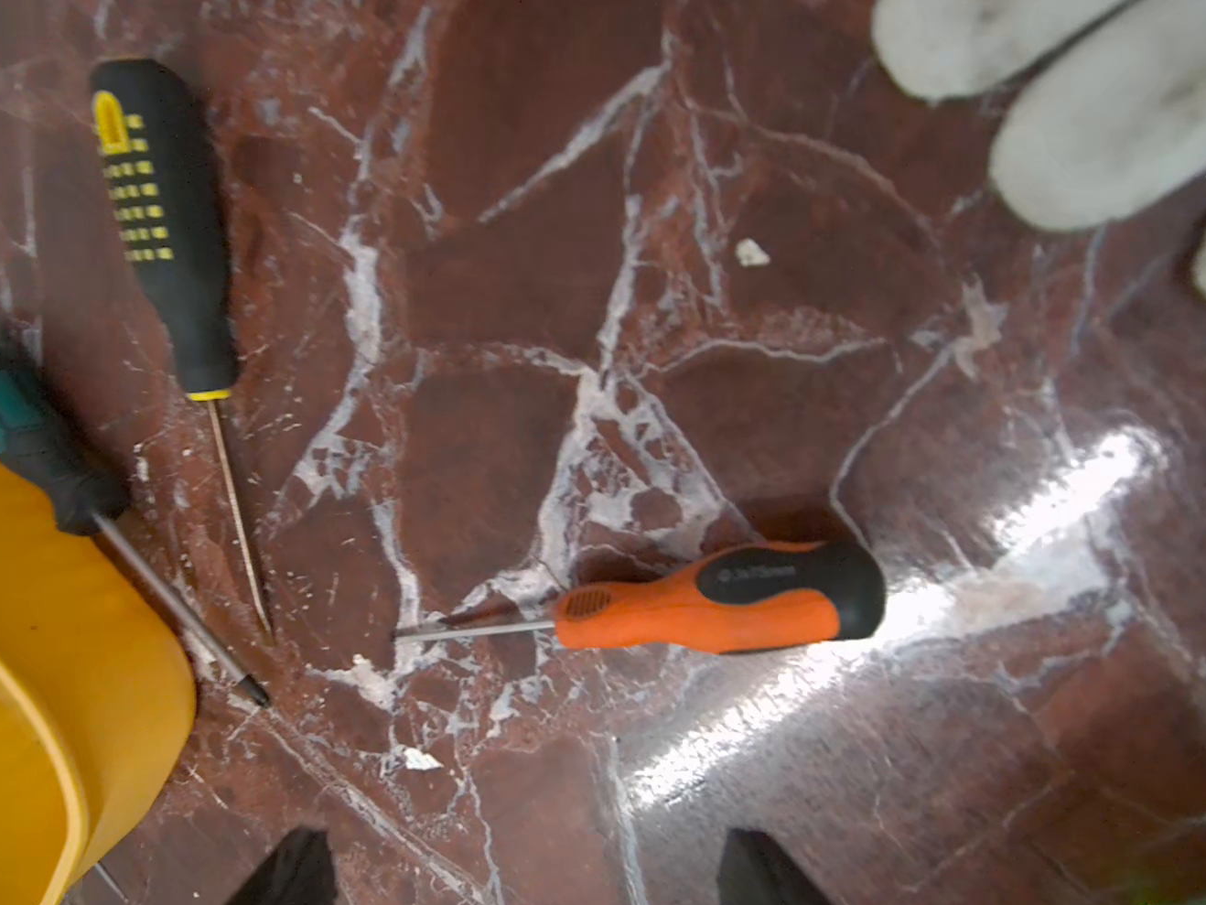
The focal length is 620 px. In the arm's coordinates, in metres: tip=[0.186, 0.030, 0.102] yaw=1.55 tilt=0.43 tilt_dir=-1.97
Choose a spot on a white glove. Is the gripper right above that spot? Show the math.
White glove: pixel (1138, 121)
Spot straight below the gripper: (644, 614)
Error right in the picture ≈ 0.083 m
Error up in the picture ≈ 0.105 m
Picture right, in the arm's axes = (cos(yaw), sin(yaw)) = (cos(1.55), sin(1.55)) = (0.021, 1.000)
Picture up, in the arm's axes = (-sin(yaw), cos(yaw)) = (-1.000, 0.021)
Move = error right × picture right + error up × picture up = 0.083 × (0.021, 1.000) + 0.105 × (-1.000, 0.021) = (-0.103, 0.085) m
Target = tip + move = (0.186, 0.030) + (-0.103, 0.085) = (0.083, 0.115) m
Length of the move = √((-0.103)² + 0.085²) = 0.134 m
Lined up (within 0.02 m)? 0.134 ≥ 0.02, so no
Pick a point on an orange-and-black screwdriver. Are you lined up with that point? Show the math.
Orange-and-black screwdriver: pixel (711, 599)
Spot straight below the gripper: (644, 614)
Error right in the picture ≈ 0.017 m
Error up in the picture ≈ 0.008 m
Picture right, in the arm's axes = (cos(yaw), sin(yaw)) = (cos(1.55), sin(1.55)) = (0.021, 1.000)
Picture up, in the arm's axes = (-sin(yaw), cos(yaw)) = (-1.000, 0.021)
Move = error right × picture right + error up × picture up = 0.017 × (0.021, 1.000) + 0.008 × (-1.000, 0.021) = (-0.008, 0.017) m
Target = tip + move = (0.186, 0.030) + (-0.008, 0.017) = (0.178, 0.047) m
Length of the move = √((-0.008)² + 0.017²) = 0.019 m
Lined up (within 0.02 m)? 0.019 < 0.02, so yes
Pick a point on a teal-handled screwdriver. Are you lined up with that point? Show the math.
Teal-handled screwdriver: pixel (16, 425)
Spot straight below the gripper: (644, 614)
Error right in the picture ≈ -0.251 m
Error up in the picture ≈ 0.029 m
Picture right, in the arm's axes = (cos(yaw), sin(yaw)) = (cos(1.55), sin(1.55)) = (0.021, 1.000)
Picture up, in the arm's axes = (-sin(yaw), cos(yaw)) = (-1.000, 0.021)
Move = error right × picture right + error up × picture up = -0.251 × (0.021, 1.000) + 0.029 × (-1.000, 0.021) = (-0.034, -0.250) m
Target = tip + move = (0.186, 0.030) + (-0.034, -0.250) = (0.152, -0.220) m
Length of the move = √((-0.034)² + (-0.250)²) = 0.252 m
Lined up (within 0.02 m)? 0.252 ≥ 0.02, so no
